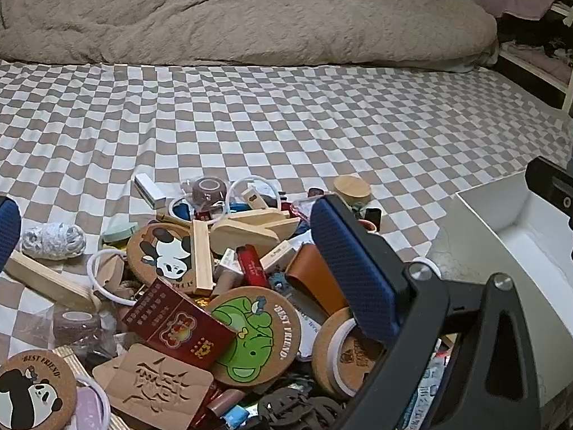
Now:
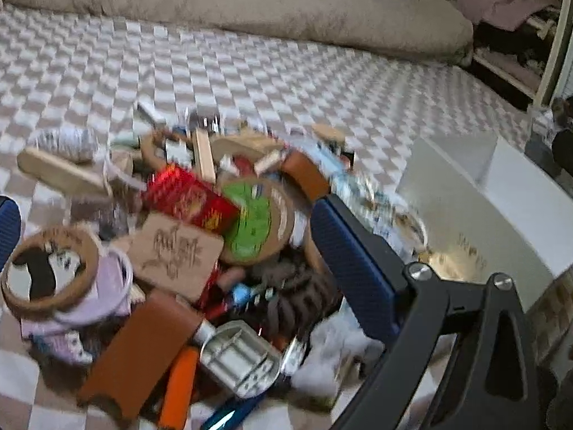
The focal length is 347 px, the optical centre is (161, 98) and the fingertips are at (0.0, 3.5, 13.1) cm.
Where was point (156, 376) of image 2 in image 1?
out of view
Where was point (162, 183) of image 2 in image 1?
[147, 305]
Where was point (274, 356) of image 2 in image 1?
out of view
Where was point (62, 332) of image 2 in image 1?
out of view
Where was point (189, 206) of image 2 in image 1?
[177, 333]
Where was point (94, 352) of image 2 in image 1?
out of view
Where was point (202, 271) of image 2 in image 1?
[189, 406]
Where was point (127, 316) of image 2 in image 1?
out of view
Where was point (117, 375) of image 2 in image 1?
out of view
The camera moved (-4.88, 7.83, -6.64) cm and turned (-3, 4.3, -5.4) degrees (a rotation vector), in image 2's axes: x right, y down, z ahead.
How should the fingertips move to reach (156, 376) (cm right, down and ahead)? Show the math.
In image 1: out of view, so can't triangulate
Depth ≈ 18.1 cm
Right of the camera ≈ -0.3 cm
Down from the camera ≈ 19.1 cm
Offset = (right, down, depth) - fingertips = (-0.3, 19.1, 18.1) - (0.0, 3.5, 13.1) = (-0.3, 15.6, 5.0) cm
Between the fingers? no
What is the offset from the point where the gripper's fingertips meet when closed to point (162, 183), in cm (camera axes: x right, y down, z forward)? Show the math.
In image 1: (147, 305)
Lens distortion: too large to triangulate
Depth ≈ 33.4 cm
Right of the camera = (x - centre x) · depth / focal length = (162 - 161) · 33.4 / 347 = 0.1 cm
Down from the camera = (y - centre y) · depth / focal length = (183 - 98) · 33.4 / 347 = 8.2 cm
Offset = (right, down, depth) - fingertips = (0.1, 8.2, 33.4) - (0.0, 3.5, 13.1) = (0.1, 4.7, 20.3) cm
Between the fingers? no
